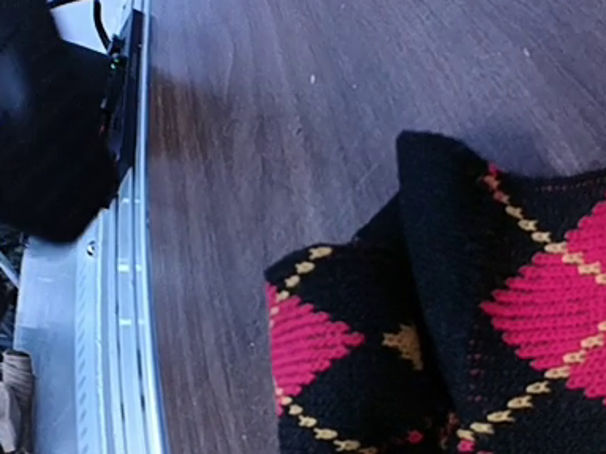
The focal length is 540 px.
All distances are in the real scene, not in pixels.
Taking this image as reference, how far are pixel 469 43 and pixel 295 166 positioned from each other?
65 mm

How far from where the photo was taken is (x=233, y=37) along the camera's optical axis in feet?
0.748

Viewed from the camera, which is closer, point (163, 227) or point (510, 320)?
point (510, 320)

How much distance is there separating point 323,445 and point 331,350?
15 mm

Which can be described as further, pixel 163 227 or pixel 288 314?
pixel 163 227

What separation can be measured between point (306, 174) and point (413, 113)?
42 millimetres

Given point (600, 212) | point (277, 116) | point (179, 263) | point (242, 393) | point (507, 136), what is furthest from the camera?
point (179, 263)

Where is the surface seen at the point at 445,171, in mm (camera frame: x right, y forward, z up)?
(24, 87, 9)

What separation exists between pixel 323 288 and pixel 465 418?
1.18 inches

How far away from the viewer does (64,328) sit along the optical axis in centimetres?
38.8

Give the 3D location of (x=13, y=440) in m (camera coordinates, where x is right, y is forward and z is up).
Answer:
(-0.266, 0.414, -0.191)

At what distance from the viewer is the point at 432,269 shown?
8.3cm

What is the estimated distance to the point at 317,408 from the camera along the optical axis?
3.09 inches

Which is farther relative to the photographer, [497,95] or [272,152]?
[272,152]

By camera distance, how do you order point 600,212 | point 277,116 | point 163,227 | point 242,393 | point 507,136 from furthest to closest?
point 163,227 → point 277,116 → point 242,393 → point 507,136 → point 600,212

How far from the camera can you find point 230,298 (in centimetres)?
17.2

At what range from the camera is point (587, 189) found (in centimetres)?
7.1

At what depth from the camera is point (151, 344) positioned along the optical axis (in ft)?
0.742

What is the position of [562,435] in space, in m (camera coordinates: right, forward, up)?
(0.035, 0.064, -0.029)

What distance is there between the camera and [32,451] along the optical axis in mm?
428

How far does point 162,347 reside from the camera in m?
0.214

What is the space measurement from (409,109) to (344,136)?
0.024 meters
